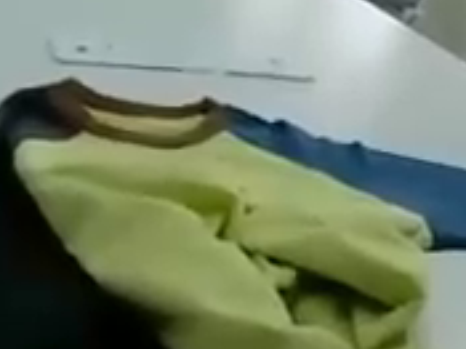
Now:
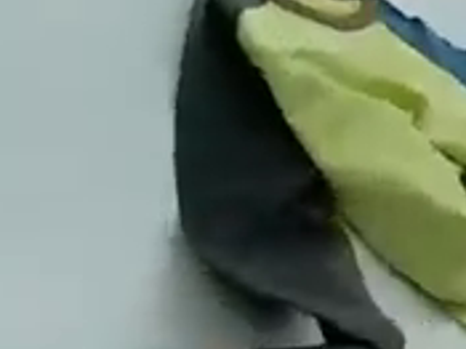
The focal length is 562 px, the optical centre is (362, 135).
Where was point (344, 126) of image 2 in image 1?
[114, 240]
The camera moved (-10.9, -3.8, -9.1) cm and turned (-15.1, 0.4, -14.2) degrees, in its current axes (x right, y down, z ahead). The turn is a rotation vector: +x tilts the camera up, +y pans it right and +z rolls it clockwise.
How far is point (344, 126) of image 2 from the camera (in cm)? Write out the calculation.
Match in image 1: (114, 240)
Lens distortion: too large to triangulate
Estimated depth ~ 32.6 cm
